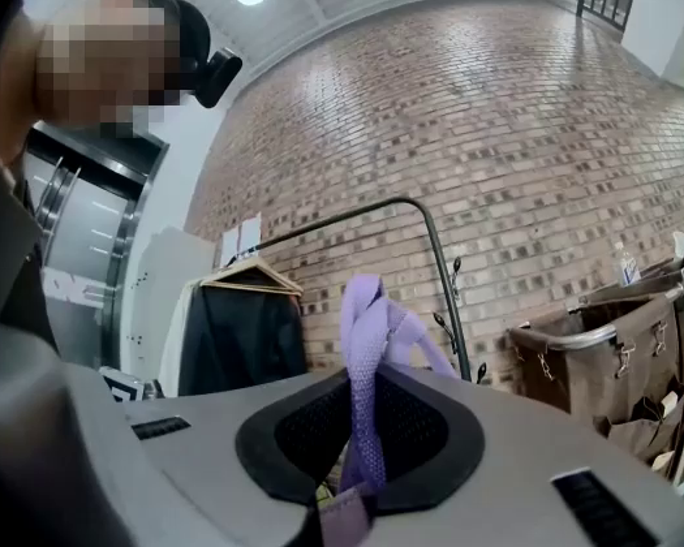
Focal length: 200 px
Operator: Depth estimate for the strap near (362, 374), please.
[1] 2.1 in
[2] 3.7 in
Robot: [2]
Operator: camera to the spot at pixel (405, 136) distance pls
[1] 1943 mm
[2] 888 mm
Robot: [2]
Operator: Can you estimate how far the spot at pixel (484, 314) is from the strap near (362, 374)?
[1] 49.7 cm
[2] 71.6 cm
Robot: [2]
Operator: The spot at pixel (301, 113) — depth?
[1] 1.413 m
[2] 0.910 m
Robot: [1]
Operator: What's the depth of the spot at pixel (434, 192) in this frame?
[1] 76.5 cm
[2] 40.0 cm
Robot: [1]
